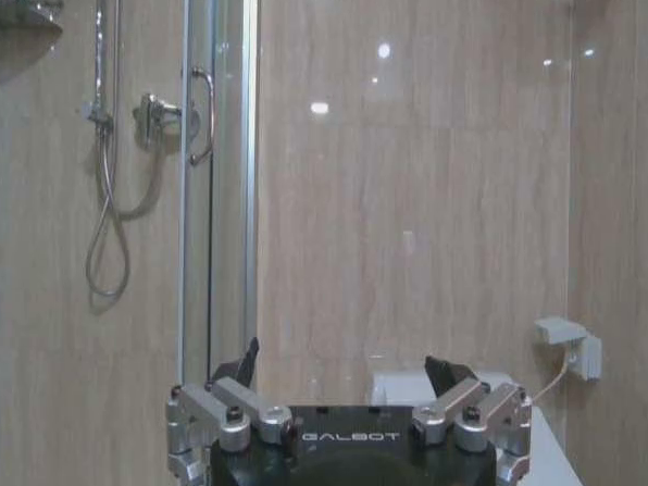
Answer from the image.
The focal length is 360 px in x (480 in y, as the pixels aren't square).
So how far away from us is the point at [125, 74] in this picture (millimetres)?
About 1125 millimetres.
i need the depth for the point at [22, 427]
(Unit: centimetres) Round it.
About 103 centimetres.
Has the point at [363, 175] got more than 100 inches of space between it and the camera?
No.
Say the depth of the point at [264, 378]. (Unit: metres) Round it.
About 1.06 metres.
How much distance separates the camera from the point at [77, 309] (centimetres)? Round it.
About 108 centimetres.
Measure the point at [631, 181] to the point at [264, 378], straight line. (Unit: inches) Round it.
About 44 inches.
